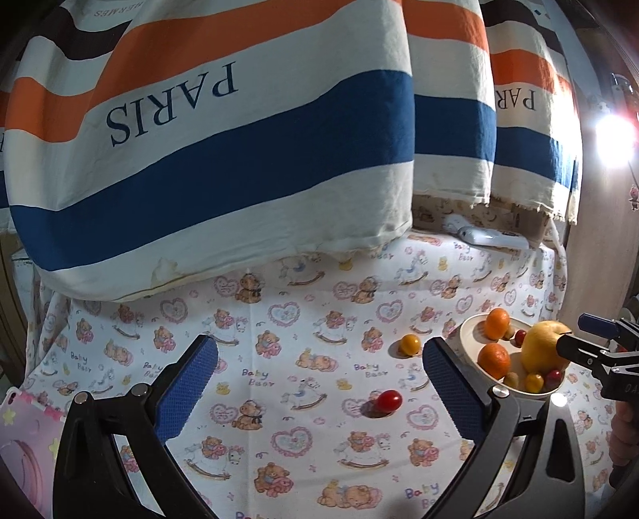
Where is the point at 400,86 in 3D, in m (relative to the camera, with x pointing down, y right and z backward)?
(-0.114, 0.052, -0.118)

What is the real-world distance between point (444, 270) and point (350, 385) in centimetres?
18.6

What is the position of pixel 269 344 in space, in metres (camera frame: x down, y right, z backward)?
(0.093, -0.058, -0.277)

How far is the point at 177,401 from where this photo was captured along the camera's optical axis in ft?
0.216

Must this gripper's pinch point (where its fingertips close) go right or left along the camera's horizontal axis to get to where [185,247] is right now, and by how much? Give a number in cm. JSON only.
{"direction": "left", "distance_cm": 10.4}

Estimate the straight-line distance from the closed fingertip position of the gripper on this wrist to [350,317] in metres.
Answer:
0.170

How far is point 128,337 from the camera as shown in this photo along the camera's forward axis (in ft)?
0.757

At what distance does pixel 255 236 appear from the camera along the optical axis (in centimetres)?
17.8

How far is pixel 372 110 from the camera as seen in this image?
0.122 meters

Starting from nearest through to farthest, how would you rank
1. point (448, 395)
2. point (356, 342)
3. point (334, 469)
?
point (448, 395)
point (334, 469)
point (356, 342)

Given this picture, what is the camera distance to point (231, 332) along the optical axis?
267 millimetres

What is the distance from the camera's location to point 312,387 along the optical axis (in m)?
0.241

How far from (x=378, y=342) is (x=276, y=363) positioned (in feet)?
0.437

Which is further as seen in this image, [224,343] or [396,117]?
[224,343]

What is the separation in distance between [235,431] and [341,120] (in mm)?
261

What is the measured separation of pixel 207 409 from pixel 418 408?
0.216 metres

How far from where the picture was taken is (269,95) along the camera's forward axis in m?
0.149

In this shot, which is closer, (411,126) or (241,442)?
(411,126)

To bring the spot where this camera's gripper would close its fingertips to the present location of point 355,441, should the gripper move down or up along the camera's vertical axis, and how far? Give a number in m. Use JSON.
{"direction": "down", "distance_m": 0.123}

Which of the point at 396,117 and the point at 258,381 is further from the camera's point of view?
the point at 258,381

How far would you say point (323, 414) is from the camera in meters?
0.207

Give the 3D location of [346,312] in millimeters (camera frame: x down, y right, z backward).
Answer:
(55, 34, -290)

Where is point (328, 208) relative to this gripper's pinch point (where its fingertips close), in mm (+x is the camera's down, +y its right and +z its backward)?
(-71, 7, -20)

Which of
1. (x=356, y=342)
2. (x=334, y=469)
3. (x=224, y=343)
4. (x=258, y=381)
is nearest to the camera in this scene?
(x=334, y=469)

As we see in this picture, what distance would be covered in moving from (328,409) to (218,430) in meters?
0.110

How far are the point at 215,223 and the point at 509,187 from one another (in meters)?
0.385

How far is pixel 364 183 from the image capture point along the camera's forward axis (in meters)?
0.135
